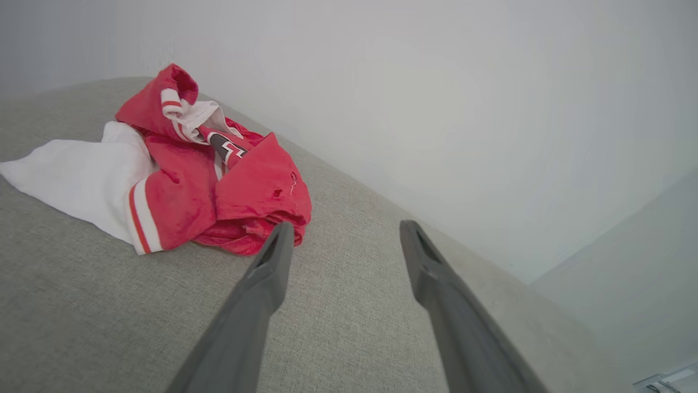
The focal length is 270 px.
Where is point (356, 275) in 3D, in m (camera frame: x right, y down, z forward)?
(0.010, 0.091, 0.278)

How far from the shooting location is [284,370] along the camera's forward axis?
18.4 cm

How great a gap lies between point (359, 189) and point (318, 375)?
278 mm

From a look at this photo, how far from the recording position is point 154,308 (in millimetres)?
172

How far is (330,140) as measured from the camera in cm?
59.7

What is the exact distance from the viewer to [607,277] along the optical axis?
2.677 ft

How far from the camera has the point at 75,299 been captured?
0.154 meters

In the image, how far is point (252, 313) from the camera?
0.068 metres

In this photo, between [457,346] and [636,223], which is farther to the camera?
[636,223]

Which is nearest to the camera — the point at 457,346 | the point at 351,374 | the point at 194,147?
the point at 457,346

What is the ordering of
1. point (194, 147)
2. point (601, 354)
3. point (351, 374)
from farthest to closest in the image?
point (601, 354) → point (194, 147) → point (351, 374)

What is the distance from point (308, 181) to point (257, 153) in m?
0.119

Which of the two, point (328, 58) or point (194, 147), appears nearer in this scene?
point (194, 147)

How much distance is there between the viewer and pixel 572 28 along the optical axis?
17.90 inches

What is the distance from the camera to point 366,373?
21.0 cm

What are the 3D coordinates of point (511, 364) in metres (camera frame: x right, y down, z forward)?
(0.033, 0.036, 0.053)

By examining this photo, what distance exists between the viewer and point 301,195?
249mm

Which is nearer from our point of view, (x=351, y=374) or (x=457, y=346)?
(x=457, y=346)

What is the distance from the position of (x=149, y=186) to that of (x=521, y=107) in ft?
2.051

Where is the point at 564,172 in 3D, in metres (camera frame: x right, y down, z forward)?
(0.499, -0.036, 0.602)

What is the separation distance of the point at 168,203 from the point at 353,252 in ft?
0.613

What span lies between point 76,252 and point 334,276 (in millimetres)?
197

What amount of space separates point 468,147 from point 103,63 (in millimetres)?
806
